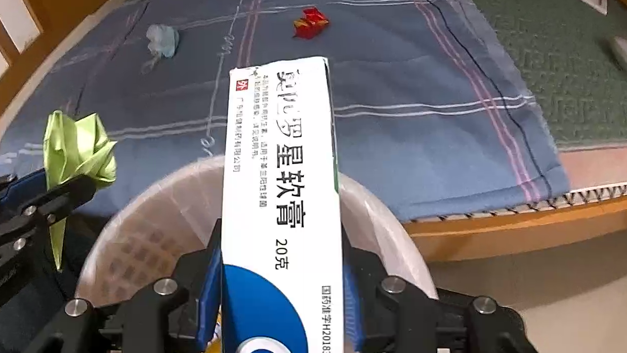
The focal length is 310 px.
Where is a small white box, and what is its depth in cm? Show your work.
Location: (281, 232)
Edge pixels: (221, 242), (340, 240)
Apparent size = sqrt((340 - 221)**2 + (242 - 240)**2) = 119 px
True size ~ 3.9 cm
Distance from the camera = focal length * true size / apparent size = 310 * 3.9 / 119 = 10.2 cm
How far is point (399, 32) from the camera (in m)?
0.47
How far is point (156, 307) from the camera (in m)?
0.07
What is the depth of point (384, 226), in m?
0.19
